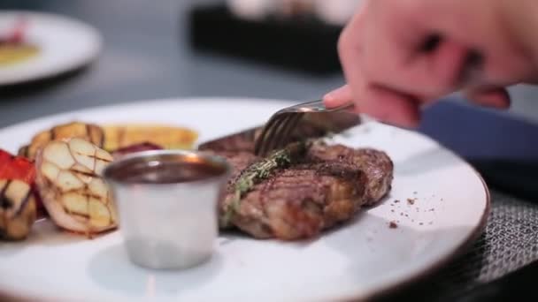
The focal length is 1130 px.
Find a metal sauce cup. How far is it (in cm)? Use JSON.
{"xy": [168, 206], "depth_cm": 53.9}
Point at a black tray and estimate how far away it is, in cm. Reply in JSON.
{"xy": [268, 40], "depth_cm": 110.6}
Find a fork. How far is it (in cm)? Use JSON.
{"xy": [288, 124], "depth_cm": 67.8}
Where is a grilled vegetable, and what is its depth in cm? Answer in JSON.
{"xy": [75, 185], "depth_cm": 59.4}
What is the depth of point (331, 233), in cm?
59.2
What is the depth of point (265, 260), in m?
0.563
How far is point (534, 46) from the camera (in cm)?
49.2
